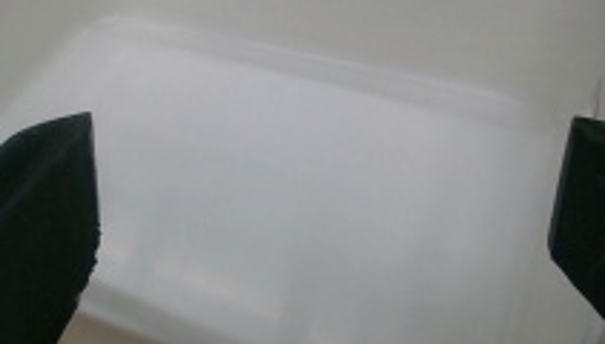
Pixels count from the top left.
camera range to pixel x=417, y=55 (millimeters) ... 301
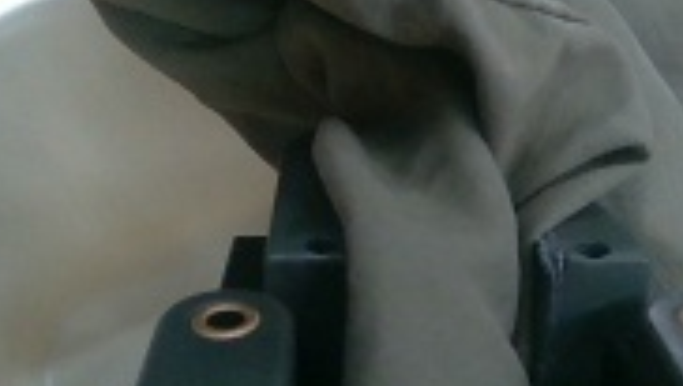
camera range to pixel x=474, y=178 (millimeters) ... 83
